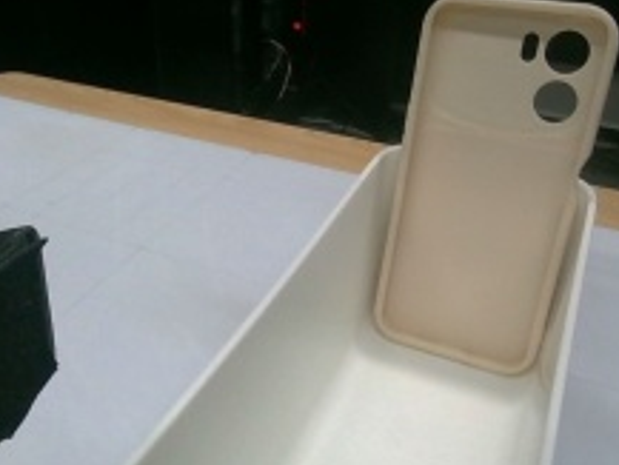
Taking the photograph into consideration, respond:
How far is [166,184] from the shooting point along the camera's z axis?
18.44 inches

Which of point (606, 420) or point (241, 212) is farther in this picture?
point (241, 212)

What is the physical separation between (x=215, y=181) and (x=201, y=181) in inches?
0.43

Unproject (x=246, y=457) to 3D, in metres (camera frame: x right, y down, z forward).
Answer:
(-0.023, 0.081, 0.222)

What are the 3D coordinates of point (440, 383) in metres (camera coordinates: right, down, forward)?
(0.064, 0.074, 0.304)

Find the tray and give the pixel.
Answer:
(198, 446)

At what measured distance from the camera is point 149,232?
415 mm

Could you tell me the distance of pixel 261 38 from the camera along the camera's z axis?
80.56 inches

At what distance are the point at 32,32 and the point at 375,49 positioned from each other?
95.3 cm

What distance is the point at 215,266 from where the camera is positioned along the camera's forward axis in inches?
15.14

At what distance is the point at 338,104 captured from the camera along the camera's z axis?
2.081 meters

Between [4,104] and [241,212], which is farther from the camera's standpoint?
[4,104]

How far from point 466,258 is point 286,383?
0.114m

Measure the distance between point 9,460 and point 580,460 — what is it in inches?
9.81

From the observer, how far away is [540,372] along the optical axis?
11.34 inches

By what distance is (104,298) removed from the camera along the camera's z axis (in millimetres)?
357

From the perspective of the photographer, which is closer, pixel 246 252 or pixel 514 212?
pixel 514 212

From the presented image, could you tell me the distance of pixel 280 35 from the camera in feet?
6.951
